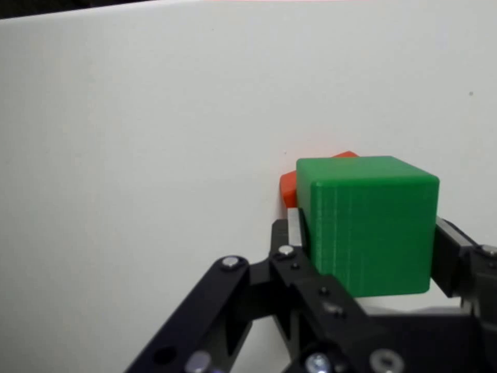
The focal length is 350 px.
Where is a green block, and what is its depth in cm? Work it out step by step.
Pixel: (367, 196)
Edges: (308, 228), (435, 224)
Span in the image = sqrt((435 - 308)^2 + (228 - 224)^2) = 127 px
Actual span: about 5.2 cm
Distance = focal length * actual span / span in the image = 350 * 5.2 / 127 = 14.3 cm
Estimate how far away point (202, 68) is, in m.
0.214
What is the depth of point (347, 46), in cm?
21.7
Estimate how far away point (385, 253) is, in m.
0.147
